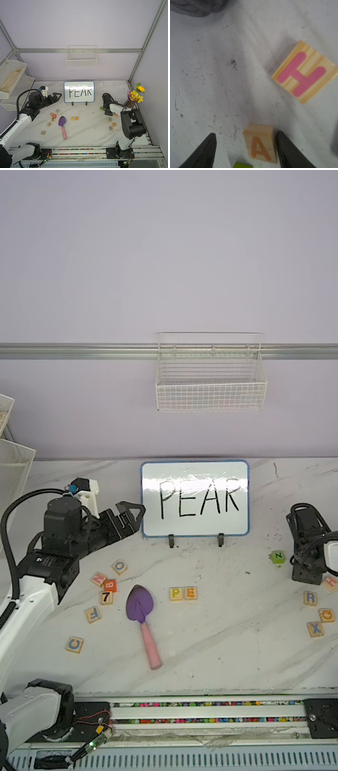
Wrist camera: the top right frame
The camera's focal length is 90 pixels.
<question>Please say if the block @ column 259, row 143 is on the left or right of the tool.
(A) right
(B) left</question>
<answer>(A)</answer>
